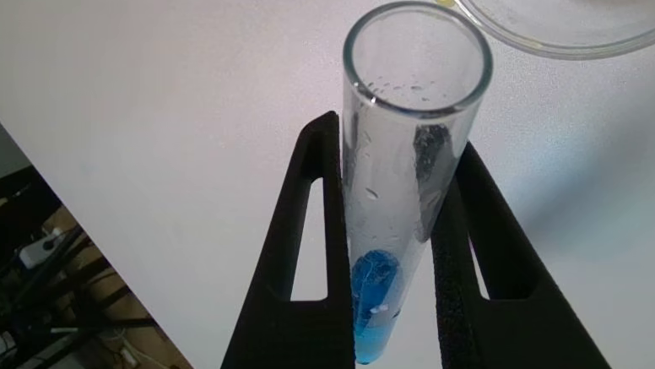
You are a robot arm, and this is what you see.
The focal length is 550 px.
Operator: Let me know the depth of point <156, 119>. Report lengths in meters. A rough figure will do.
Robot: It's 0.35 meters away.
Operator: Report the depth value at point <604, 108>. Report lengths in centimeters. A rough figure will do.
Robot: It's 19 centimeters away.
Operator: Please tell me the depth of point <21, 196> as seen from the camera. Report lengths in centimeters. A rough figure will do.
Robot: The camera is 180 centimeters from point <21, 196>.
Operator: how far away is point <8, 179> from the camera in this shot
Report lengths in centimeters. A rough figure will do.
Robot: Roughly 170 centimeters from the viewpoint.
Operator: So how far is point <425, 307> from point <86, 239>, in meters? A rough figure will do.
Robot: It comes to 1.36 meters.
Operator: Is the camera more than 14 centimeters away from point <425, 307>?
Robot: Yep.
